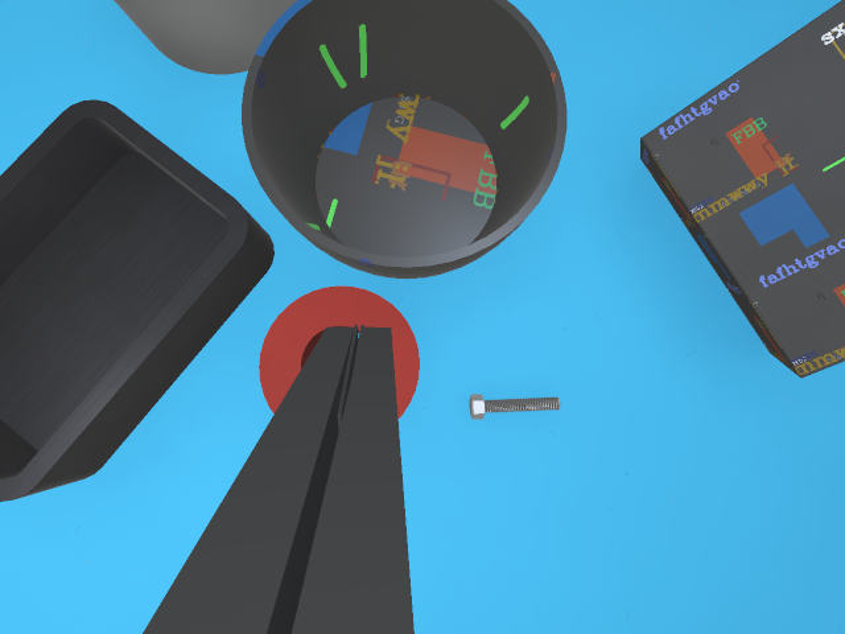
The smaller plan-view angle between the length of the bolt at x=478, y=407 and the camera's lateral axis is 2°.
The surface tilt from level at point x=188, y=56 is 85°.
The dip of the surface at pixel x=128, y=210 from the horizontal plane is 0°.
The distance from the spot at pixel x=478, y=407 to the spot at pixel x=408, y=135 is 131 millimetres.
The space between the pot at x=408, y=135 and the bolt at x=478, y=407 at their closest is 55 millimetres.
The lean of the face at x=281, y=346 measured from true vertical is 90°.
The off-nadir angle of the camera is 8°.
